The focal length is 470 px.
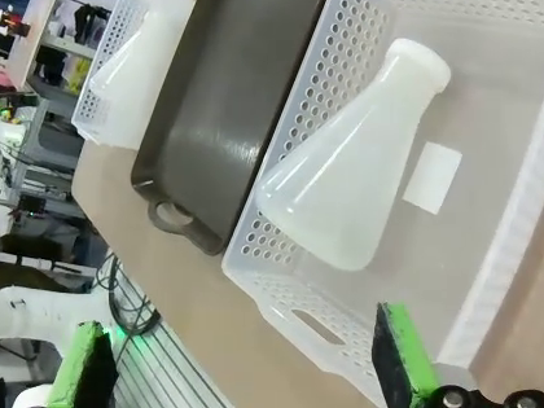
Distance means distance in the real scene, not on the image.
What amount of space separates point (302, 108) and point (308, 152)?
0.173 ft

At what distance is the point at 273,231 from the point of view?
411 millimetres

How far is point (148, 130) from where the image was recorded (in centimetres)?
67.8

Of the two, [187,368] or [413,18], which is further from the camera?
[187,368]

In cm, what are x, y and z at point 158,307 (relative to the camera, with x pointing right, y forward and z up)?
(-15.1, 60.9, -13.9)

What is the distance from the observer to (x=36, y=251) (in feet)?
9.00

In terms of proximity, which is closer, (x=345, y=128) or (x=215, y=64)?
(x=345, y=128)

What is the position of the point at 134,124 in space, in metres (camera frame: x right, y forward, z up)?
(-0.221, 0.728, 0.129)

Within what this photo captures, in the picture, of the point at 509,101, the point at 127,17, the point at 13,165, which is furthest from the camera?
the point at 13,165

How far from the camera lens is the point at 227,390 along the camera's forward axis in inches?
18.53

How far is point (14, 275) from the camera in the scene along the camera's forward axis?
8.108 ft

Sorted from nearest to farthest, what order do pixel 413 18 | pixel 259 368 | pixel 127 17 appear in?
pixel 413 18, pixel 259 368, pixel 127 17

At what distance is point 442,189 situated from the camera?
0.34m

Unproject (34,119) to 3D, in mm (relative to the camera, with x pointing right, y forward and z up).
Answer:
(-1221, 2191, 445)

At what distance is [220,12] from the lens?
25.54 inches

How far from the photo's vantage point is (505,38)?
1.050 feet

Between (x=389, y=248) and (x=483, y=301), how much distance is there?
0.12 m

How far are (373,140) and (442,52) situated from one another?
11.4 cm

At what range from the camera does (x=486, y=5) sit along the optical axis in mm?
312

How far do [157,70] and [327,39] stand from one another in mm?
427

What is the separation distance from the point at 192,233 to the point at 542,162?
397 millimetres

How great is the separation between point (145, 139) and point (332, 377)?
0.46m
